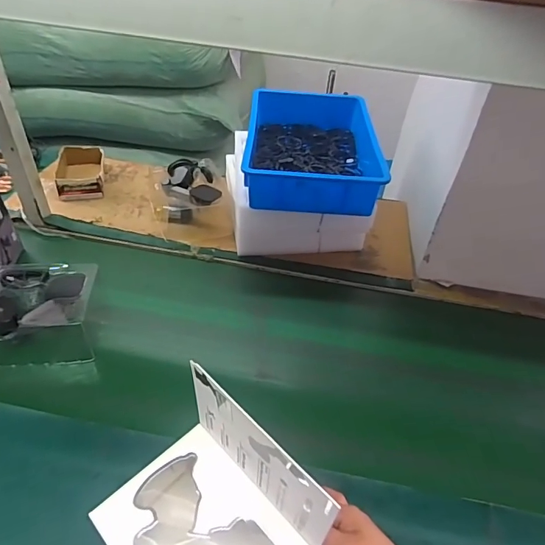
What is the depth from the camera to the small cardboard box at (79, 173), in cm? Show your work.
Opposite edges: (78, 146), (78, 200)
True size parallel to the image plane ≈ 13.6 cm
Size in the image = 200 − 146 = 54 px
Focal length ≈ 420 px
Depth = focal length × true size ÷ size in the image = 420 × 13.6 ÷ 54 = 105.8 cm
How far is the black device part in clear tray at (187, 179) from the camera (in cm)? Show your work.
Opposite edges: (164, 191), (221, 191)
True size parallel to the image plane ≈ 12.7 cm
Size in the image = 221 − 164 = 57 px
Depth = focal length × true size ÷ size in the image = 420 × 12.7 ÷ 57 = 93.6 cm
